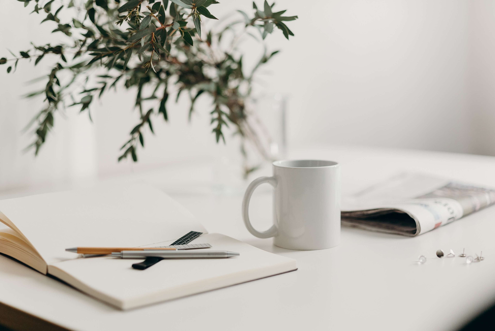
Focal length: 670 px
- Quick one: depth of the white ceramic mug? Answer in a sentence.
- From the look of it, the white ceramic mug is 75.8 centimeters from the camera.
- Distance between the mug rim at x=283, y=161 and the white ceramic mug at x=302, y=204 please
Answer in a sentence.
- The white ceramic mug at x=302, y=204 lies at a distance from the mug rim at x=283, y=161 of about 7.6 centimeters.
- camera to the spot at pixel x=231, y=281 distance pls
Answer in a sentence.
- From the lens, the spot at pixel x=231, y=281 is about 66.5 centimeters away.
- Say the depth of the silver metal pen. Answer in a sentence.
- Along the camera's viewing axis, the silver metal pen is 69.8 centimeters out.
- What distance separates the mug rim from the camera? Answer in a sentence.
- From where the picture was taken, the mug rim is about 81.4 centimeters away.
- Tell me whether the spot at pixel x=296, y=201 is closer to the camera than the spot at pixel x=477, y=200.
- Yes
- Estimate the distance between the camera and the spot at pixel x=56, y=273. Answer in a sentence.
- Measured from the camera, the spot at pixel x=56, y=273 is 67.3 centimeters away.
